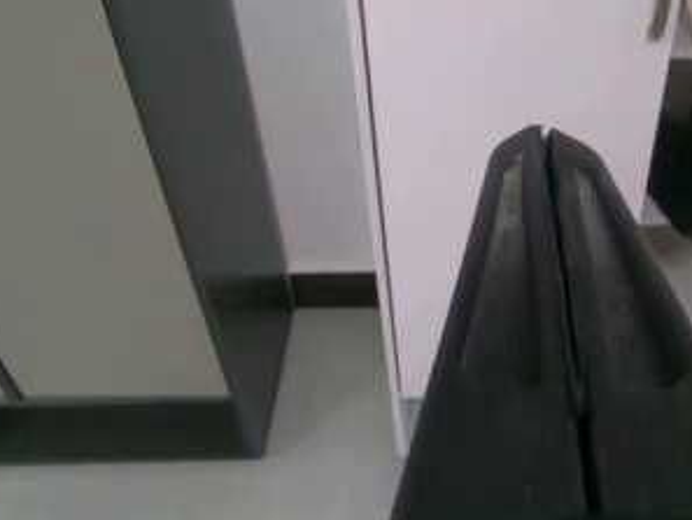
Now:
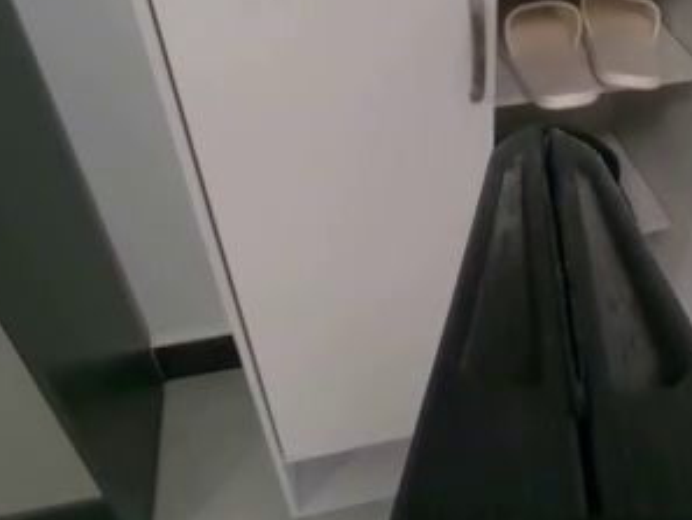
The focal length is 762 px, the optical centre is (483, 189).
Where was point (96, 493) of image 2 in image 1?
[226, 392]
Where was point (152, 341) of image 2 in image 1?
[289, 268]
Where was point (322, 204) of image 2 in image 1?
[484, 128]
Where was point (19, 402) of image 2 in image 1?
[174, 287]
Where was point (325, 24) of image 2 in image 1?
out of view
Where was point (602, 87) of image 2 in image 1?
out of view
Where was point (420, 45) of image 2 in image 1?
out of view
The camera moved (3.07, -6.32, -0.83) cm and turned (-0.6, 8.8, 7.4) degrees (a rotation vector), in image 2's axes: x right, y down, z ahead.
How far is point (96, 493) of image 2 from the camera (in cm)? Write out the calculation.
In image 1: (226, 392)
Lens distortion: small
Corrected for the turn = (226, 392) rotated by (0.6, -8.8, -7.4) degrees = (119, 437)
Parallax in y = 437 - 493 = -56 px
Pixels from centre = 437 - 189 = 248 px
Depth = (focal length * move down - pixels from centre * move ahead) / parallax = (762 * (-6.32) - 248 * (-0.83)) / (-56) = (-4815.84 - (-205.84)) / (-56) = -4610 / (-56) = 82.3 cm
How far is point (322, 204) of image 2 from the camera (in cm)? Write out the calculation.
In image 1: (484, 128)
Lens distortion: small
Corrected for the turn = (484, 128) rotated by (0.6, -8.8, -7.4) degrees = (358, 127)
Parallax in y = 127 - 204 = -77 px
Pixels from centre = 127 - 189 = -62 px
Depth = (focal length * move down - pixels from centre * move ahead) / parallax = (762 * (-6.32) - (-62) * (-0.83)) / (-77) = (-4815.84 - 51.46) / (-77) = -4867.3 / (-77) = 63.2 cm
